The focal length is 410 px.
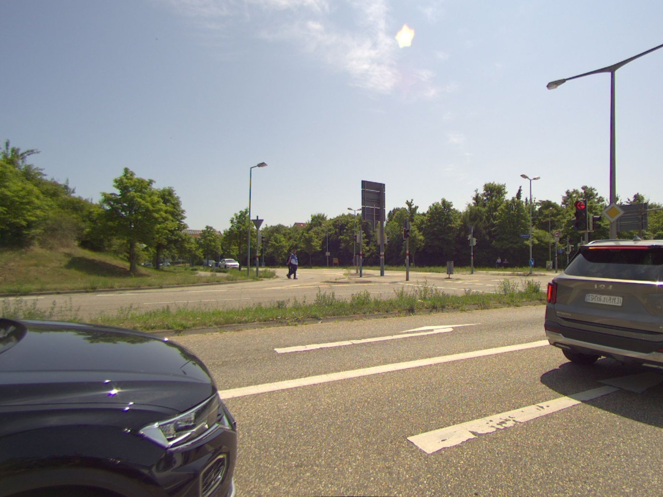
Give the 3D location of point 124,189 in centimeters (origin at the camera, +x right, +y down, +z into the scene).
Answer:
(-1424, -394, 2912)

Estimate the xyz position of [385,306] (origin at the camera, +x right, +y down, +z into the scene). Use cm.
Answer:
(135, 137, 993)

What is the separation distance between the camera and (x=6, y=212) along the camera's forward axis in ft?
76.2

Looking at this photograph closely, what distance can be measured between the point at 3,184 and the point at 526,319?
80.4 ft

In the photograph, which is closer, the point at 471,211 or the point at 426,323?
the point at 426,323

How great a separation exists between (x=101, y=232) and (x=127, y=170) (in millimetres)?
7483

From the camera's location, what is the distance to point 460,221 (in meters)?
61.5

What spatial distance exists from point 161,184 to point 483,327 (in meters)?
38.1

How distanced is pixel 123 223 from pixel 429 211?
147ft

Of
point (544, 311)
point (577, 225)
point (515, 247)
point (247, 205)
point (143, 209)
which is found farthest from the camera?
point (515, 247)

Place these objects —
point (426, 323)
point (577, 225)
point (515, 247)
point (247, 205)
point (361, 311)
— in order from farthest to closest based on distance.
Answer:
point (515, 247) > point (247, 205) > point (577, 225) > point (361, 311) > point (426, 323)

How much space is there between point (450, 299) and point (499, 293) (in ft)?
8.71

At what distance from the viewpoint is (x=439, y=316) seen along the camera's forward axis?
367 inches

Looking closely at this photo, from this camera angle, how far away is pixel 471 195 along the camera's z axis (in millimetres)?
66795

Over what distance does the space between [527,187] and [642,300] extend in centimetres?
3027

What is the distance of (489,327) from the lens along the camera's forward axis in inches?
311

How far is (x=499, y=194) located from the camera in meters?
66.7

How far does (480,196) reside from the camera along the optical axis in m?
66.0

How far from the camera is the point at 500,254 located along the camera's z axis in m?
57.6

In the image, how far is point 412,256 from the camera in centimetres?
6660

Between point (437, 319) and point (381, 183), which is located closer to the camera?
point (437, 319)

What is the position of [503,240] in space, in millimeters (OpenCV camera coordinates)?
(23818, -1107, 54939)

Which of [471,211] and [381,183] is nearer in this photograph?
[381,183]
